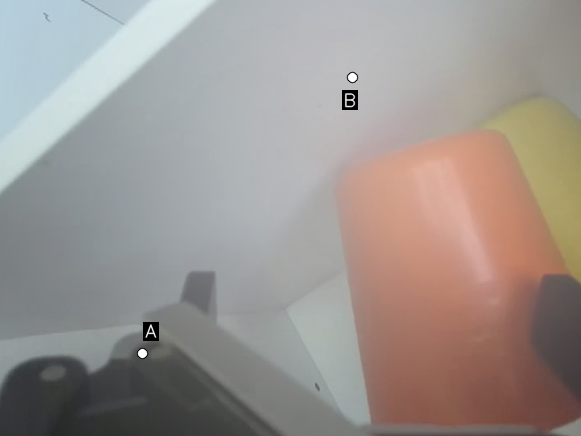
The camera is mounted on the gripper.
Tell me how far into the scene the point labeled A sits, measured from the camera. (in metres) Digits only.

0.109

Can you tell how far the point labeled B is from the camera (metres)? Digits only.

0.154

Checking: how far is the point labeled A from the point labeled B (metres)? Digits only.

0.087

